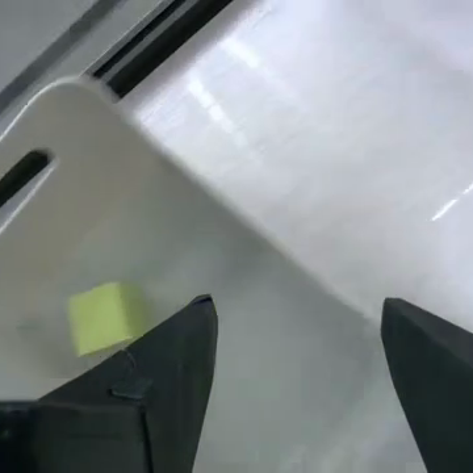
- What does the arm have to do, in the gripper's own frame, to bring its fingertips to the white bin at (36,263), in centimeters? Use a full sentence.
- Go 13.6 cm to the left, 3.7 cm down and 11.9 cm forward.
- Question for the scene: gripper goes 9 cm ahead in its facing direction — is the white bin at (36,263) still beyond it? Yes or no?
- yes
